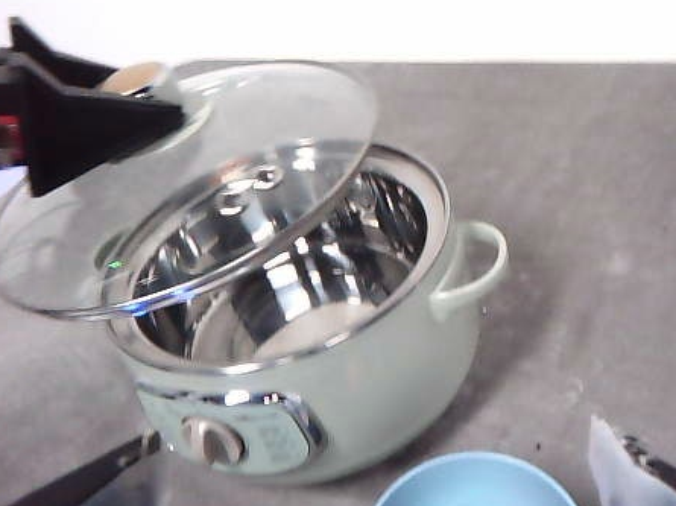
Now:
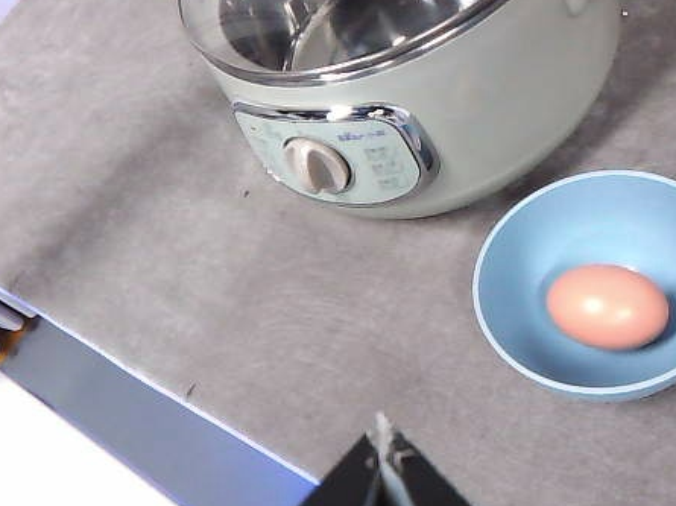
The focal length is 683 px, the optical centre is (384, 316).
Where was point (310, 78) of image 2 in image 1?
[213, 371]
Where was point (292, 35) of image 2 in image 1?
[194, 317]
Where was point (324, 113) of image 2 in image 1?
[222, 397]
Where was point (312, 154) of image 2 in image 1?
[208, 432]
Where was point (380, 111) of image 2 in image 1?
[274, 398]
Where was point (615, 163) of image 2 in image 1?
[483, 438]
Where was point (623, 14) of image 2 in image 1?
[483, 311]
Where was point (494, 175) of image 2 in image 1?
[377, 449]
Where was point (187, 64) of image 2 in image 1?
[91, 327]
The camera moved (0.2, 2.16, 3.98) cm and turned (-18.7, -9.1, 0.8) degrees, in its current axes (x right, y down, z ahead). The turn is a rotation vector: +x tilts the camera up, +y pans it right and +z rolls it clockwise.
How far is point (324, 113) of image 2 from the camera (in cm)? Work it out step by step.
In image 1: (222, 397)
Lens distortion: small
Corrected for the turn = (222, 397) rotated by (18.7, 9.1, -0.8) degrees = (332, 173)
Shift in y = 173 - 113 = 60 px
Pixels from centre = 173 - 316 = -143 px
Depth = (focal length * move down - pixels from centre * move ahead) / shift = (683 * 2.16 - (-143) * 3.98) / 60 = (1475.28 - (-569.14)) / 60 = 2044.42 / 60 = 34.1 cm
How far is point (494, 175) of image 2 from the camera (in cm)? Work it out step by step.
In image 1: (377, 449)
Lens distortion: small
Corrected for the turn = (377, 449) rotated by (18.7, 9.1, -0.8) degrees = (487, 223)
Shift in y = 223 - 175 = 48 px
Pixels from centre = 223 - 316 = -93 px
Depth = (focal length * move down - pixels from centre * move ahead) / shift = (683 * 2.16 - (-93) * 3.98) / 48 = (1475.28 - (-370.14)) / 48 = 1845.42 / 48 = 38.4 cm
